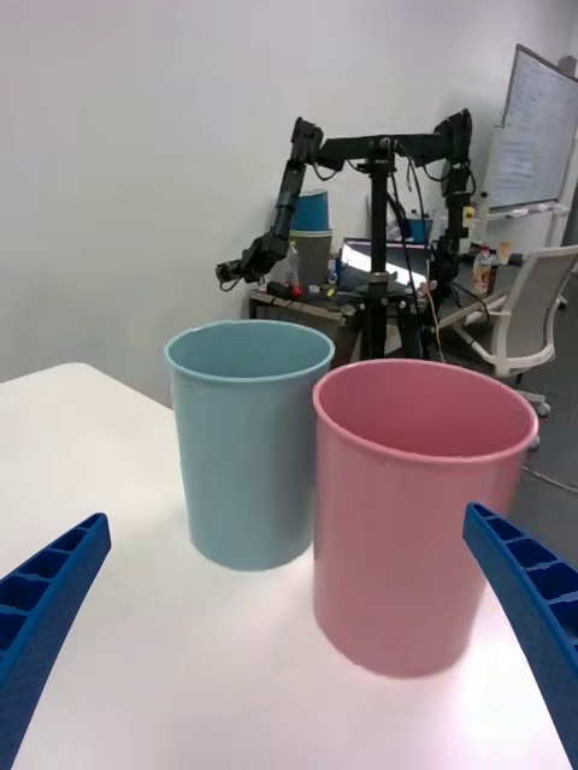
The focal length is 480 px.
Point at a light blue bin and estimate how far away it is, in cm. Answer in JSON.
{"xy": [246, 418], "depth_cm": 41.1}
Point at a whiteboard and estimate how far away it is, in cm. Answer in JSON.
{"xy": [532, 148], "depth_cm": 330.2}
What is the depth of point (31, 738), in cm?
34.6
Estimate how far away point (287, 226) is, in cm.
90.0
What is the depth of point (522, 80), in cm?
283.6
